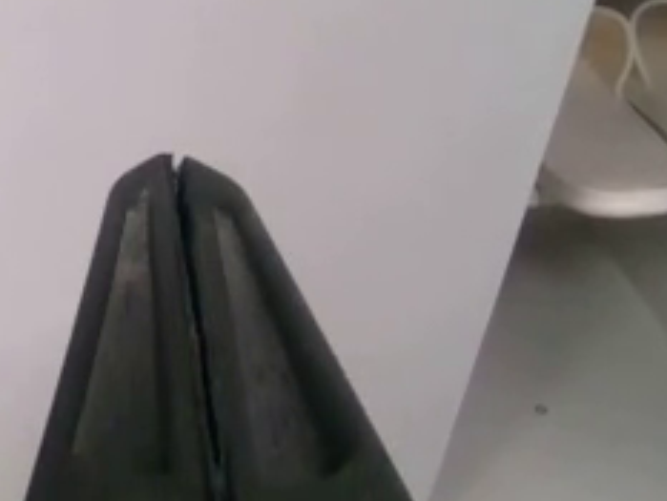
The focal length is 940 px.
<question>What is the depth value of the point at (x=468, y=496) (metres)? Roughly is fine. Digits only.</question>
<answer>0.59</answer>
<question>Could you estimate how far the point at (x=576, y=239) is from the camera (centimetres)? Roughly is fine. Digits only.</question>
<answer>77</answer>
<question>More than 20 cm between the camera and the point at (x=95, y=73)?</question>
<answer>yes</answer>
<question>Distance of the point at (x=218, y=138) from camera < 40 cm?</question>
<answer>yes</answer>
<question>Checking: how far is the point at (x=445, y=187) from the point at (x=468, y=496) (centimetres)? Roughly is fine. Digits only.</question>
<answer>28</answer>
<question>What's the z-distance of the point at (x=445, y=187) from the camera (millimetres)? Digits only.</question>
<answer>371</answer>
